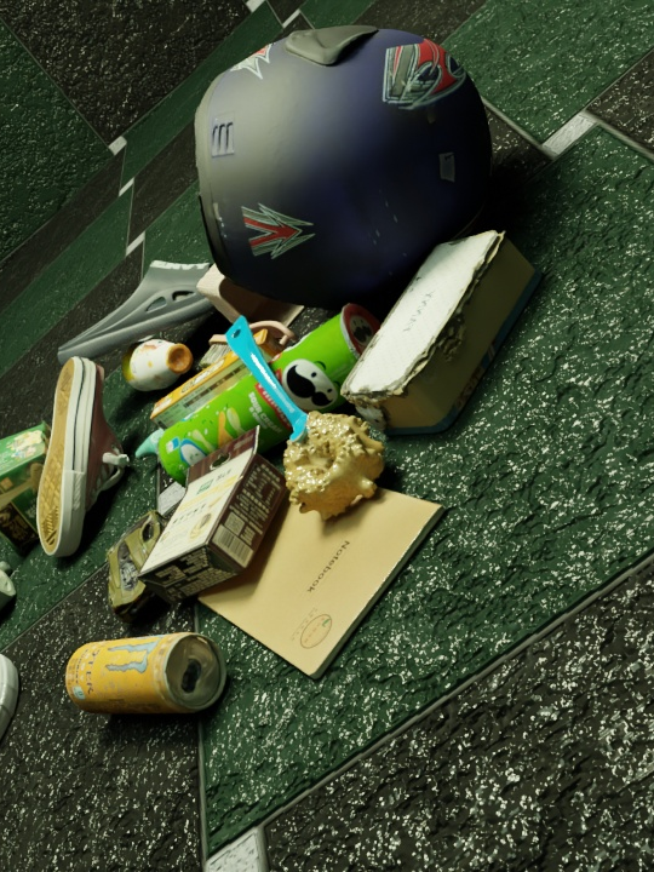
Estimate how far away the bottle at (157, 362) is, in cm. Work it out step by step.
Edges: (122, 365), (192, 365)
Physical size across the view ≈ 8.5 cm
Size in the image = 192 - 122 = 70 px
Focal length ≈ 1110 px
Depth = focal length * physical size / size in the image = 1110 * 8.5 / 70 = 134.8 cm
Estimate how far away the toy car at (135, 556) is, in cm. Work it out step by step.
Edges: (146, 513), (129, 622)
Physical size across the view ≈ 10.2 cm
Size in the image = sqrt((146 - 129)^2 + (622 - 513)^2) = 110 px
Depth = focal length * physical size / size in the image = 1110 * 10.2 / 110 = 102.9 cm
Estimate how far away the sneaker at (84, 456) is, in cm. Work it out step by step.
Edges: (96, 363), (62, 558)
Physical size across the view ≈ 22.5 cm
Size in the image = sqrt((96 - 62)^2 + (558 - 363)^2) = 198 px
Depth = focal length * physical size / size in the image = 1110 * 22.5 / 198 = 126.1 cm
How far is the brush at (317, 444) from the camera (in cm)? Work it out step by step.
Edges: (225, 337), (377, 489)
Physical size across the view ≈ 17.4 cm
Size in the image = sqrt((377 - 225)^2 + (489 - 337)^2) = 215 px
Depth = focal length * physical size / size in the image = 1110 * 17.4 / 215 = 89.8 cm
